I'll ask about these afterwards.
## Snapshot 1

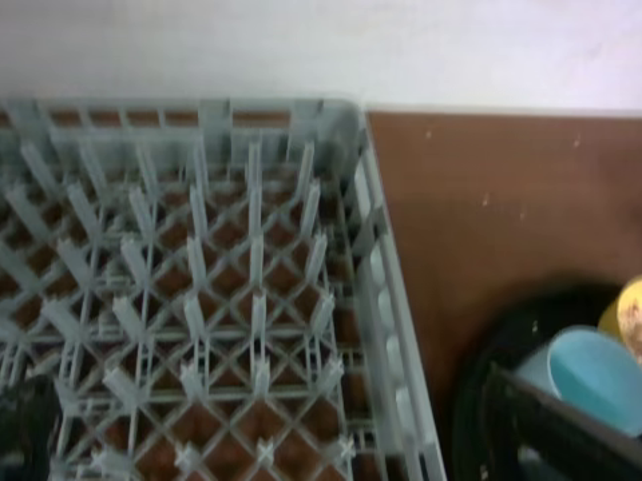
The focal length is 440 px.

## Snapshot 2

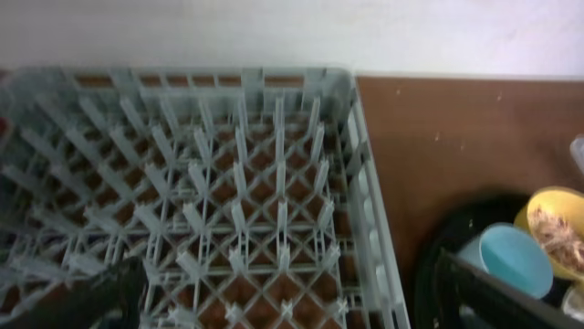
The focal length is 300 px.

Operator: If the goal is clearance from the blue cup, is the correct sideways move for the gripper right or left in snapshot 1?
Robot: left
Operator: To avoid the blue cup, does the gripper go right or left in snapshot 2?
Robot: left
